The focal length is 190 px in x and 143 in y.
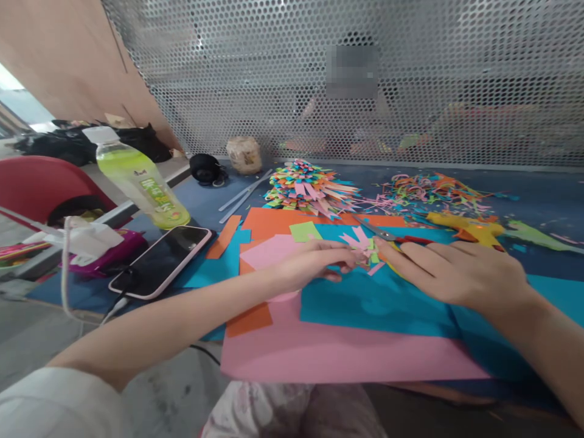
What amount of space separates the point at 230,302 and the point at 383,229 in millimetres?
287

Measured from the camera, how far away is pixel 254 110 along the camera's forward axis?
1.820 feet

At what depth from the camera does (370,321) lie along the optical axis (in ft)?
0.712

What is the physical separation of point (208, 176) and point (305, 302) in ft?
1.460

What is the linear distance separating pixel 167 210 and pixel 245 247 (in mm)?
161

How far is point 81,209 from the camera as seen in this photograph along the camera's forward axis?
0.819 metres

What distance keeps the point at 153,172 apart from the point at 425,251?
1.220 ft

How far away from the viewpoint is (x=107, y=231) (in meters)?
0.272

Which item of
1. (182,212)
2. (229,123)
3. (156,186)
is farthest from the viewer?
(229,123)

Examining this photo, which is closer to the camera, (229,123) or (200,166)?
(200,166)

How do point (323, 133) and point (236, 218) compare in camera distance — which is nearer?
point (236, 218)

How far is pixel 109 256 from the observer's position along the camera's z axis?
0.906 ft

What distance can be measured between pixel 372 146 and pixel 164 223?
64.9 cm

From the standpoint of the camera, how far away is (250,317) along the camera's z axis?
22.4 cm

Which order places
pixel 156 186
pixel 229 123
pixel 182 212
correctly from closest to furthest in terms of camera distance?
pixel 156 186 < pixel 182 212 < pixel 229 123

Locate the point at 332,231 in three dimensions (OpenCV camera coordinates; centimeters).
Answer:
(7.2, 2.9, 34.6)

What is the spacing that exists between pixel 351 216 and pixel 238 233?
8.64 inches

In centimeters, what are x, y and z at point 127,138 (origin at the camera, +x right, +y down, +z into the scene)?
(-202.2, -130.5, 225.2)

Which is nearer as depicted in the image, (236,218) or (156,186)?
(156,186)

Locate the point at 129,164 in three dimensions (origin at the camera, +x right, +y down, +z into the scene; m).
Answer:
(-0.220, -0.098, 0.248)

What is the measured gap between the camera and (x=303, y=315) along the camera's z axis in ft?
0.726

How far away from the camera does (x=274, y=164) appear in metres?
0.599

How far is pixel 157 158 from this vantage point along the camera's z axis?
2.482m
